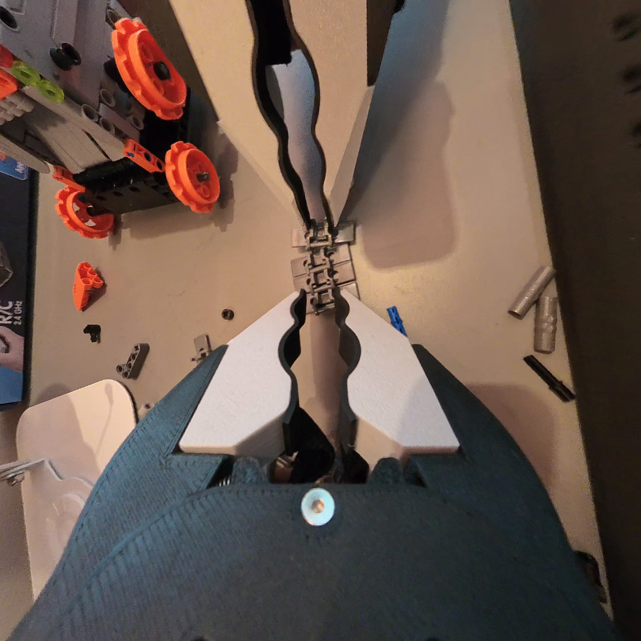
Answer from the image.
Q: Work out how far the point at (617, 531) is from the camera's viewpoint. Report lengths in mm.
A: 106 millimeters
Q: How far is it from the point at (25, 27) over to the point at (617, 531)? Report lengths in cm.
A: 30.7 centimeters
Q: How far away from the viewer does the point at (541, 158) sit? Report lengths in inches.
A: 4.9 inches
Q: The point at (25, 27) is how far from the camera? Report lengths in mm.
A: 107 millimeters
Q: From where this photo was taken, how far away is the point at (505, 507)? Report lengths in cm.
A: 5.2 centimeters
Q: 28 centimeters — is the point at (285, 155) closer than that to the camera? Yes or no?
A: yes
